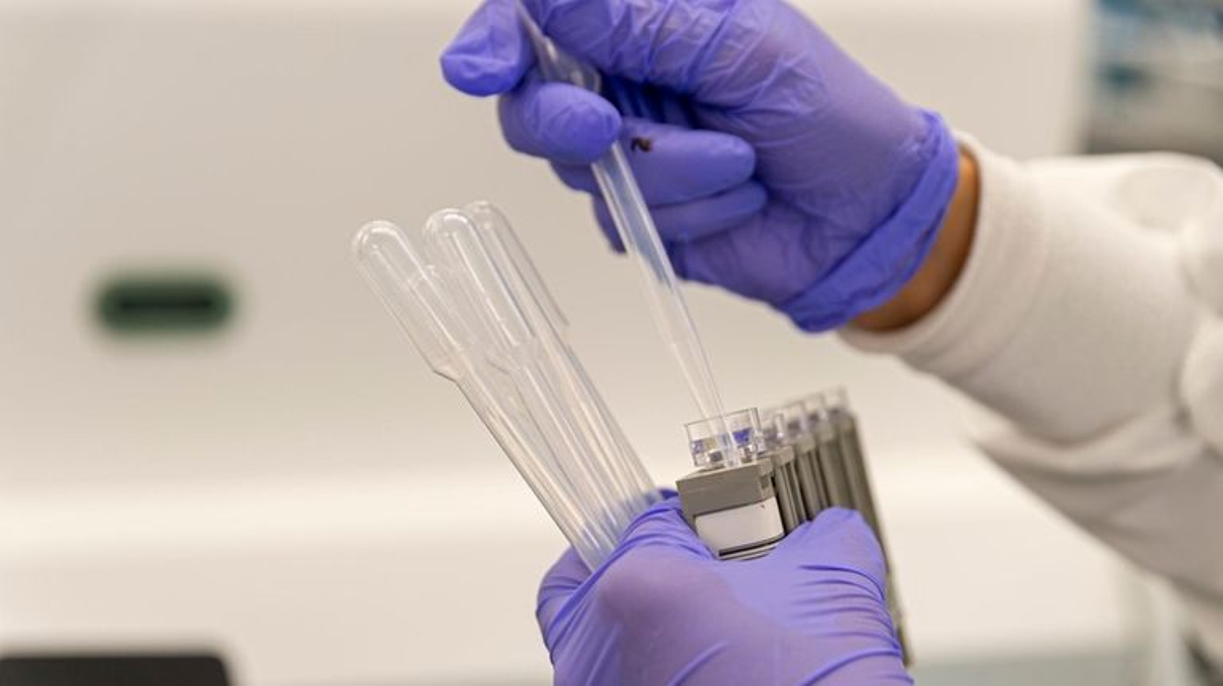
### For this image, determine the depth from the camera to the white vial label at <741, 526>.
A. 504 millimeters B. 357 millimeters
A

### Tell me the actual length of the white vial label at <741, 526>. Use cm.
2.1 centimeters.

